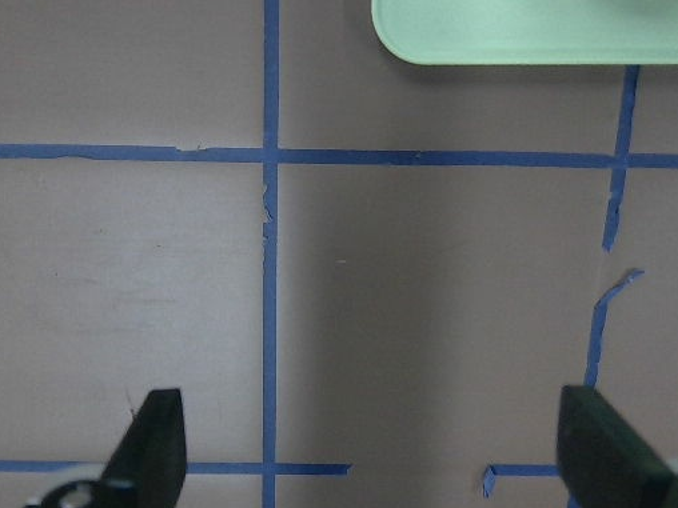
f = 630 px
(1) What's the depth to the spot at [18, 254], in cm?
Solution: approximately 42.8 cm
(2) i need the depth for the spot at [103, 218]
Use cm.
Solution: approximately 42.4 cm
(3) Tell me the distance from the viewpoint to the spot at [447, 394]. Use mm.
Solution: approximately 468 mm
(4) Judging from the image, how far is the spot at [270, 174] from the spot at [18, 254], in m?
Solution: approximately 0.184 m
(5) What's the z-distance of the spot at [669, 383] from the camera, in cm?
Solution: approximately 47.2 cm
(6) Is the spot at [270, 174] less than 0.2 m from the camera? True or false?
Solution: false
